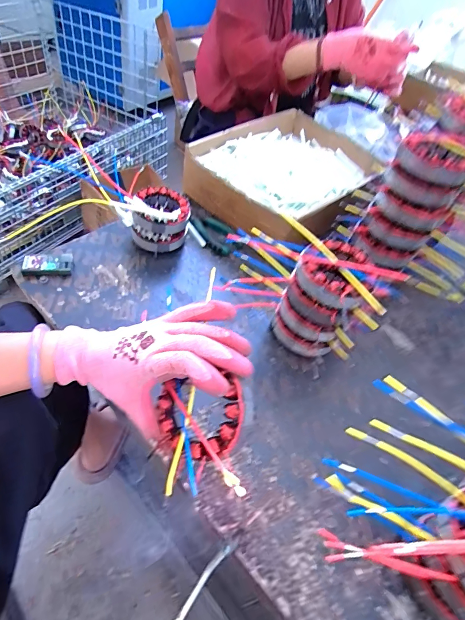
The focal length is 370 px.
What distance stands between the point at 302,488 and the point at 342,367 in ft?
0.537

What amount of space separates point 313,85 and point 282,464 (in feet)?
3.305

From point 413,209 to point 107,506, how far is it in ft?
2.705

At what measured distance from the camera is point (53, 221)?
42.19 inches

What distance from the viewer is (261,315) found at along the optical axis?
532 mm

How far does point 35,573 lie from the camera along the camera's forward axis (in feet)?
2.430

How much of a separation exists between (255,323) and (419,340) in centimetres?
23.6

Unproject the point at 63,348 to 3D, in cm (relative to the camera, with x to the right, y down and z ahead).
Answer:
(-15.5, 3.5, 32.5)

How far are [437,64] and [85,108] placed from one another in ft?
4.069

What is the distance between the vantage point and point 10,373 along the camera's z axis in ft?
1.040

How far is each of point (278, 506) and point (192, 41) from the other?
4.078 ft

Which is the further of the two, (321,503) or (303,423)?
(303,423)

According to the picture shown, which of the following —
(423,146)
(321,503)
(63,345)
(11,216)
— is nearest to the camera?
(63,345)

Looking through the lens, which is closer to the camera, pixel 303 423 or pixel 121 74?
pixel 303 423

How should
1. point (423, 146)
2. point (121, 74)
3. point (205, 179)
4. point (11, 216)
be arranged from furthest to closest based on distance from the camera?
point (121, 74) > point (11, 216) > point (205, 179) > point (423, 146)

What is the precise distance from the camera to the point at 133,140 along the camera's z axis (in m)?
1.216

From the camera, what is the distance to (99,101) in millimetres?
1364

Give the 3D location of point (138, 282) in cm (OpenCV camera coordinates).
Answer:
(-13.8, -4.1, 51.8)

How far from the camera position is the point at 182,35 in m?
1.065

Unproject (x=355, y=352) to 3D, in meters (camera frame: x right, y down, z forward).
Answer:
(0.158, 0.054, 0.518)

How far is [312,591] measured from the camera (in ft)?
1.140

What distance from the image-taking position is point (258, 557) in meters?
0.353

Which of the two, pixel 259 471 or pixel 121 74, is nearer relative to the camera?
pixel 259 471
